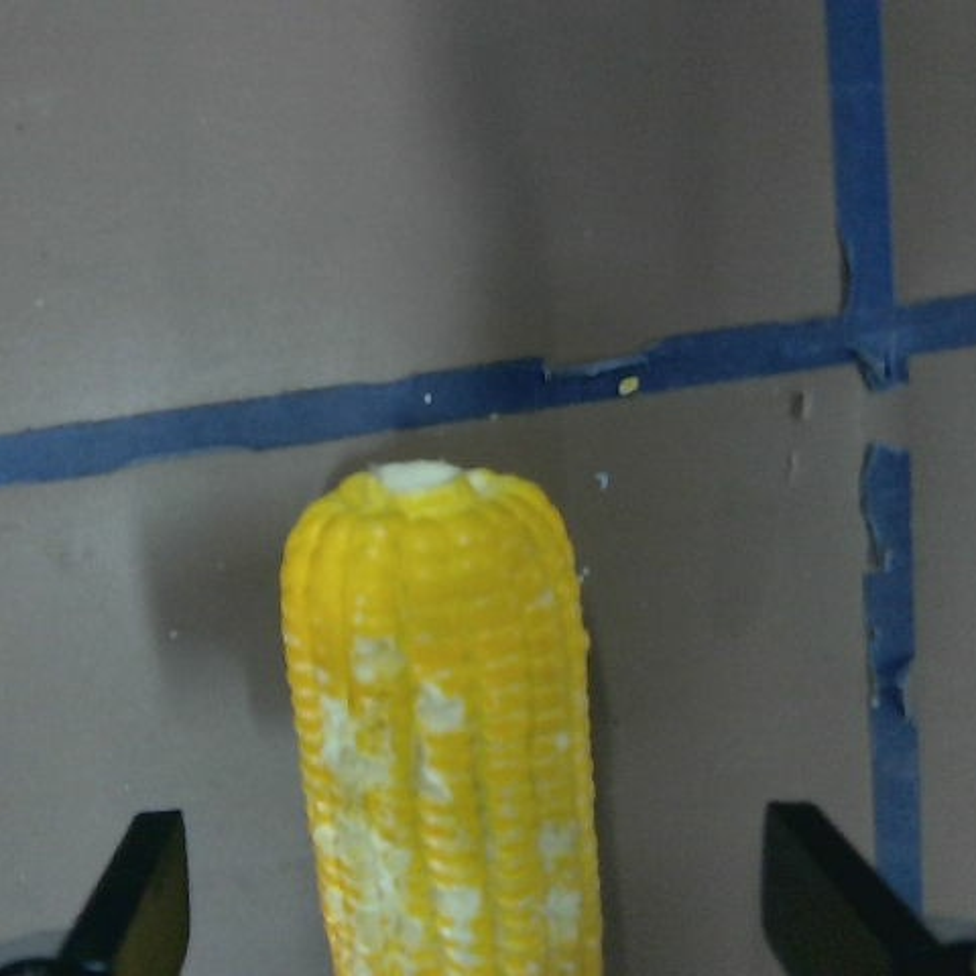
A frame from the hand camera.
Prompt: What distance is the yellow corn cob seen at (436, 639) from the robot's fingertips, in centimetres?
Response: approximately 4.5 cm

